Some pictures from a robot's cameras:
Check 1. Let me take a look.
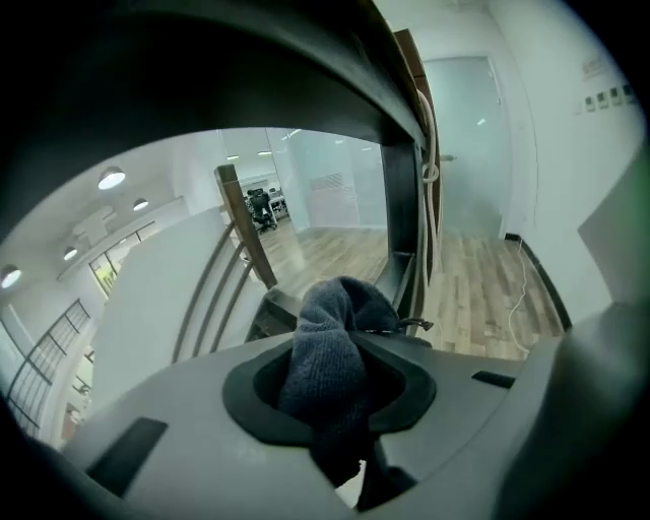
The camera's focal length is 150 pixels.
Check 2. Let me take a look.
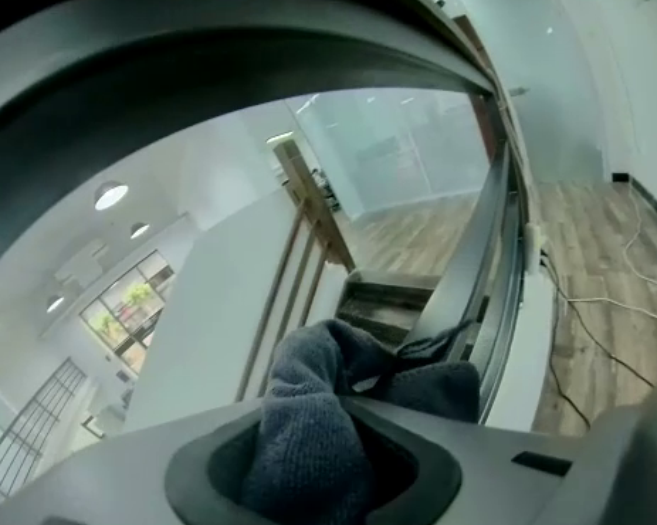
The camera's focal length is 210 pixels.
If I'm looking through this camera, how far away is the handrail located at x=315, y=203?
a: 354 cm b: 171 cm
b
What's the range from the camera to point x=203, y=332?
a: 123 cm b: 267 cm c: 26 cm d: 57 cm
a
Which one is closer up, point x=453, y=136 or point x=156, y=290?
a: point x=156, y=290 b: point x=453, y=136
b
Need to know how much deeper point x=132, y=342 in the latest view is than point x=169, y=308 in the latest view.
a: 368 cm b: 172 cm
a
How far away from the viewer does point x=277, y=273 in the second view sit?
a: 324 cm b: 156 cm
b
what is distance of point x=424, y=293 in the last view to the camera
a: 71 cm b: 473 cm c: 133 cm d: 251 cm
c
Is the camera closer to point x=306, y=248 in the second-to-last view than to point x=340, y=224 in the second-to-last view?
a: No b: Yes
b
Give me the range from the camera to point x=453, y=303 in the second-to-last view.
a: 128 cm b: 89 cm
b
